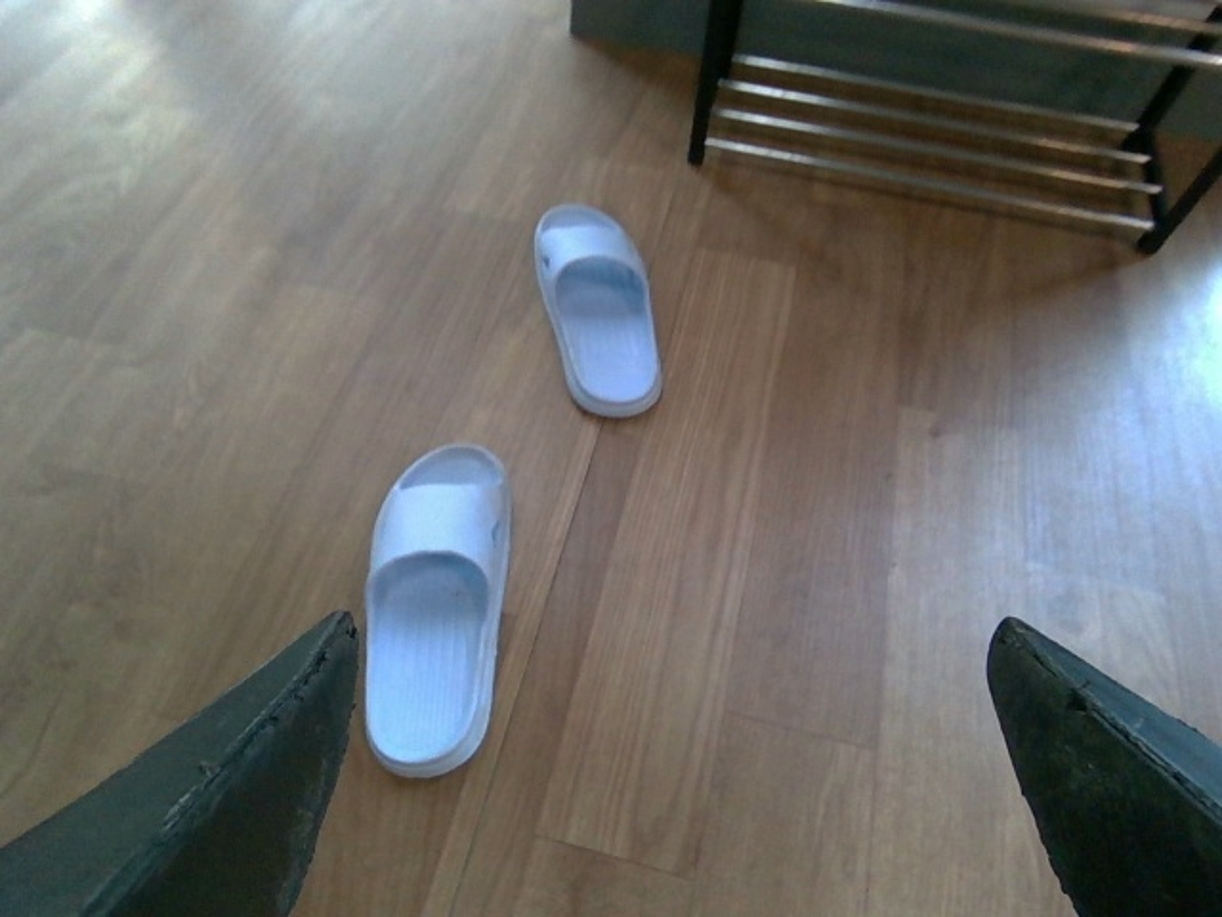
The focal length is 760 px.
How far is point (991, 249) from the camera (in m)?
0.81
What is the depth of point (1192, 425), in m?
0.68
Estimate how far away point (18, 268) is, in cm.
74.3
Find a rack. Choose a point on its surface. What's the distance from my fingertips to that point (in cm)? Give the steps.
Where the fingertips would meet: at (671, 638), depth: about 10.0 cm
Rack: at (1041, 161), depth: about 87.4 cm
Ahead = object depth - fingertip depth = 87.4 - 10.0 = 77.4 cm
Right of the fingertips: about 49.1 cm
Down from the fingertips: about -37.8 cm
Distance = sqrt(ahead^2 + right^2 + down^2) = sqrt(77.4^2 + 49.1^2 + (-37.8)^2) = 99.1 cm
